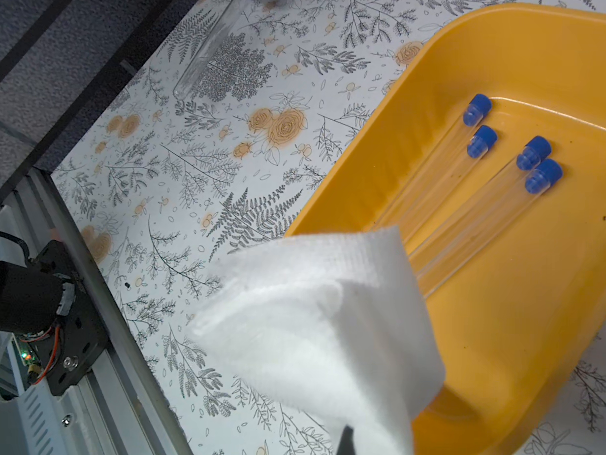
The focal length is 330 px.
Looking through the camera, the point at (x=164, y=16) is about 65 cm away.
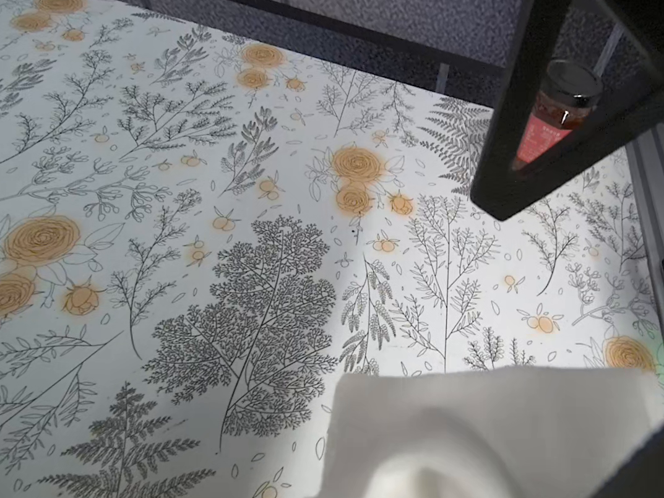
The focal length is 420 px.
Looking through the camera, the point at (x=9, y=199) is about 34 cm away.
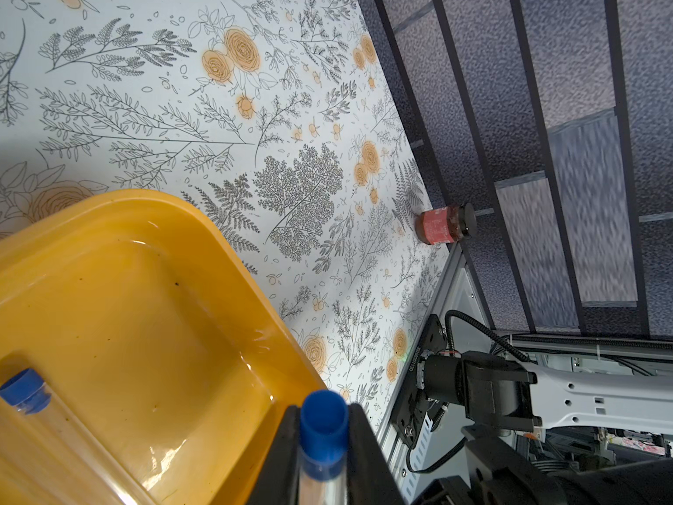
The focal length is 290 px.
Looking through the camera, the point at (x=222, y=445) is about 23 cm away.
